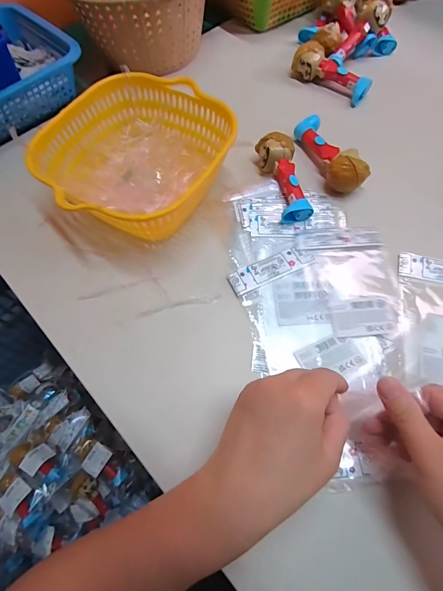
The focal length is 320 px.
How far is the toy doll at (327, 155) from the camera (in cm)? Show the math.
Opposite edges: (302, 120), (357, 188)
Physical size ≈ 11.2 cm
Size in the image = √((357 - 302)² + (188 - 120)²) = 87 px
Distance from the camera = focal length · physical size / size in the image = 320 · 11.2 / 87 = 41.2 cm
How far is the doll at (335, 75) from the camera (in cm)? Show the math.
Opposite edges: (294, 53), (368, 91)
Physical size ≈ 12.4 cm
Size in the image = √((368 - 294)² + (91 - 53)²) = 83 px
Distance from the camera = focal length · physical size / size in the image = 320 · 12.4 / 83 = 47.8 cm
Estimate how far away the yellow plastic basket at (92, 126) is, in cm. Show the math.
Opposite edges: (188, 77), (87, 212)
Physical size ≈ 20.0 cm
Size in the image = √((188 - 87)² + (212 - 77)²) = 169 px
Distance from the camera = focal length · physical size / size in the image = 320 · 20.0 / 169 = 37.9 cm
